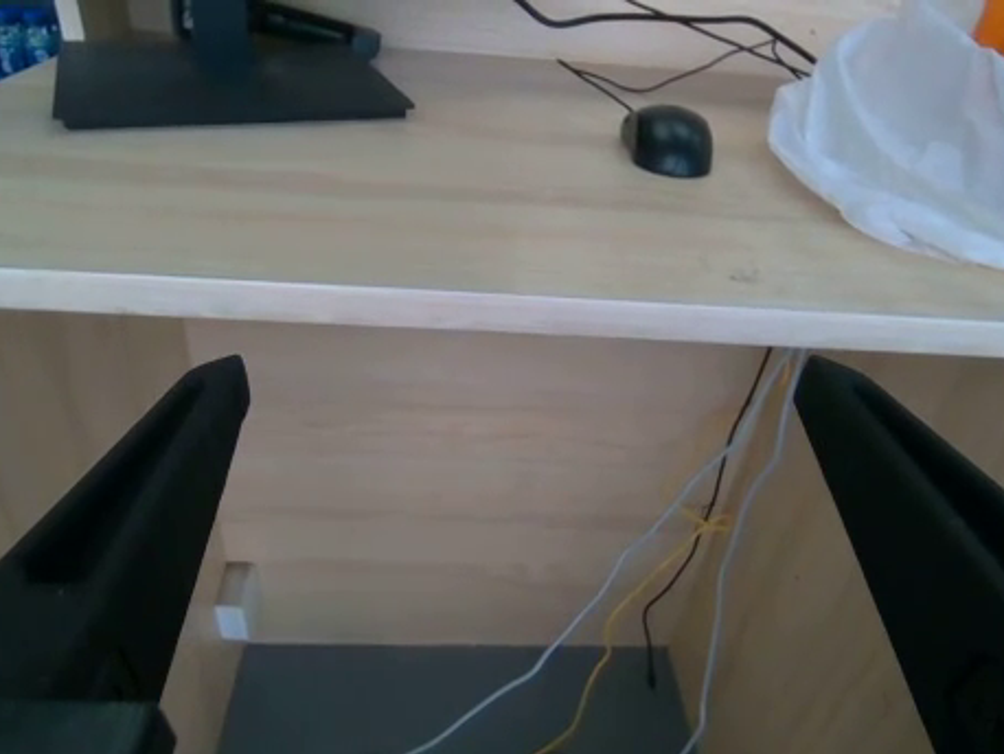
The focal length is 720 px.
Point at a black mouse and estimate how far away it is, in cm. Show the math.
Position in the image: (667, 143)
Opposite edges: (621, 141), (711, 141)
Size in the image = 711 - 621 = 90 px
Actual size ~ 5.7 cm
Depth = focal length * actual size / size in the image = 720 * 5.7 / 90 = 45.6 cm
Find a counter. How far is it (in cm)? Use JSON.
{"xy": [323, 220], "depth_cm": 35.0}
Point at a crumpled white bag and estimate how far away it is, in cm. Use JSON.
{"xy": [950, 143], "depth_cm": 36.0}
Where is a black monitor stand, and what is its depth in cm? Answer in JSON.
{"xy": [224, 82], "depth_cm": 49.4}
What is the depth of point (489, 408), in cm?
93.5
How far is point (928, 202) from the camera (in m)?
0.367
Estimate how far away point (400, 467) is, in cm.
99.3
